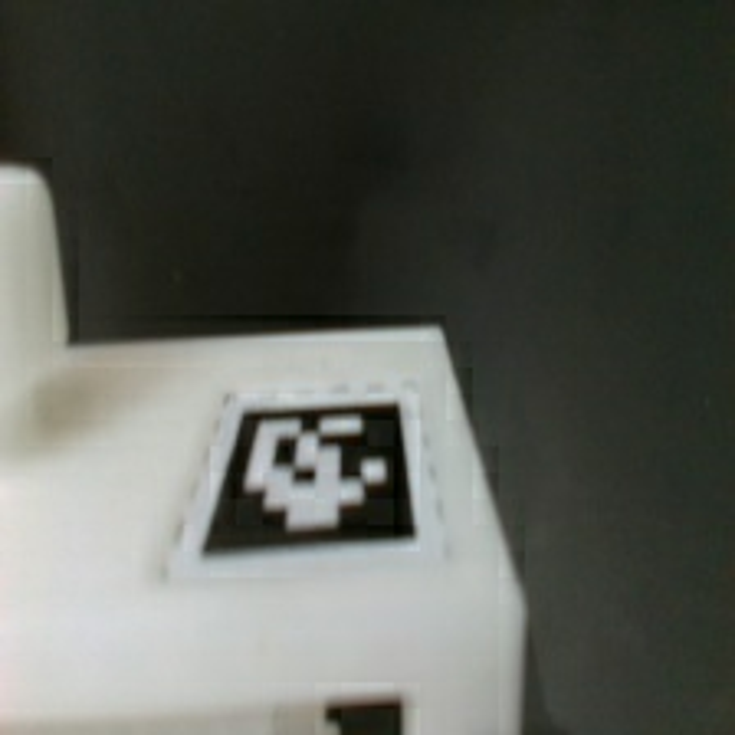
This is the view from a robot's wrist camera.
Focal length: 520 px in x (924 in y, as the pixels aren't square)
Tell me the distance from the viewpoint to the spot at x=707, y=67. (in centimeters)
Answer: The camera is 12.1 cm from the spot at x=707, y=67.
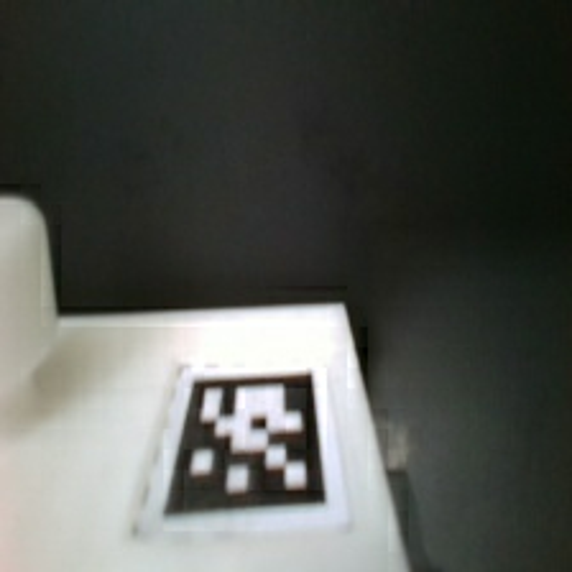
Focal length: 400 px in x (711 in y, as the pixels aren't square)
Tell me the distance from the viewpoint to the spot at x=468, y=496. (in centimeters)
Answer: The camera is 9.8 cm from the spot at x=468, y=496.
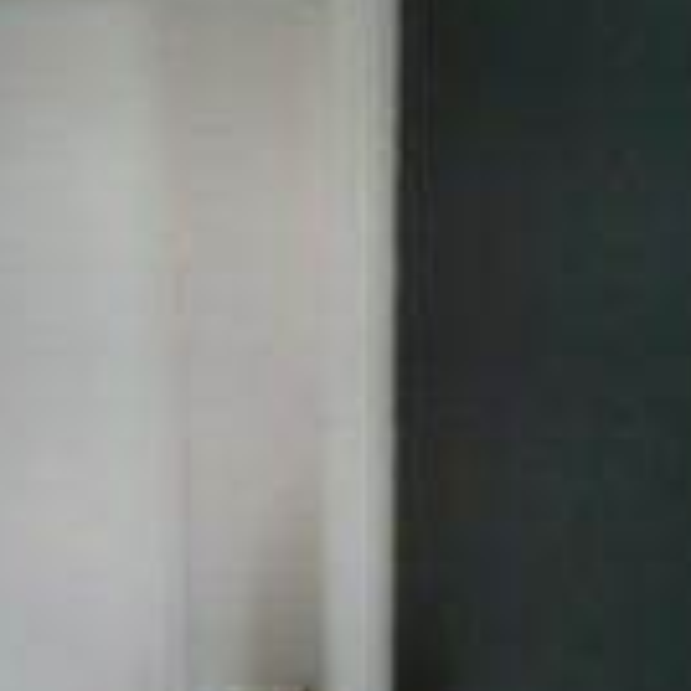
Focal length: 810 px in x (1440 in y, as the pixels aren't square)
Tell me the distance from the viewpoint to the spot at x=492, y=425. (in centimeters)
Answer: The camera is 18.8 cm from the spot at x=492, y=425.
